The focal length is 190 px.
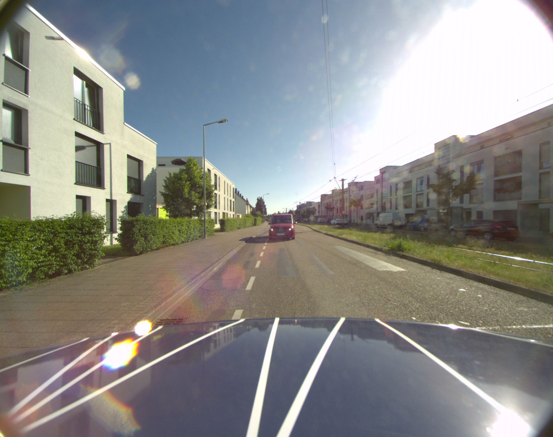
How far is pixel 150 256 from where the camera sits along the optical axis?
7919 millimetres

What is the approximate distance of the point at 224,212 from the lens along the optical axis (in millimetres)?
35089

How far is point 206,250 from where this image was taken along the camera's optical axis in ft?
31.8

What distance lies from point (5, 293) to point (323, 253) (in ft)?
29.6

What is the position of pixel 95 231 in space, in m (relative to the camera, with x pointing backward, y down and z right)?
(-5.49, 0.31, -5.16)

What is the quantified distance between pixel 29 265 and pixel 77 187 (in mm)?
6359

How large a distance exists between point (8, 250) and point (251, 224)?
1180 inches

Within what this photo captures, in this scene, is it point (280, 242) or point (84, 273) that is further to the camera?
point (280, 242)

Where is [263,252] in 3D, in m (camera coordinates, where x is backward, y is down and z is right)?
(-9.65, 1.60, -0.69)

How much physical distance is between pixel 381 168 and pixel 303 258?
4620 cm

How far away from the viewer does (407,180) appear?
36.8 m

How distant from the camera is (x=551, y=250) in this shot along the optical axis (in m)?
9.22

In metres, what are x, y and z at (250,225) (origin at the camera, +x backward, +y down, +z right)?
(-32.84, 0.79, -4.61)

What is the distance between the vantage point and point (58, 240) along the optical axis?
4.72m

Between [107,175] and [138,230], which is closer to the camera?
[138,230]

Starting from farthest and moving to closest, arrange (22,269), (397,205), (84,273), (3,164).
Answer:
1. (397,205)
2. (3,164)
3. (84,273)
4. (22,269)

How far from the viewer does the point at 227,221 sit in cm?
2154

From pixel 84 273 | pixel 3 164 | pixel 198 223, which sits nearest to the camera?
pixel 84 273

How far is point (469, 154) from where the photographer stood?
82.7 feet

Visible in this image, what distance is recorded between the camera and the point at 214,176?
28344mm

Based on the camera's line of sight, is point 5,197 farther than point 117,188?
No

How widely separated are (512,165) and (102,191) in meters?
37.6

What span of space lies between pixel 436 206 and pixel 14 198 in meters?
41.3
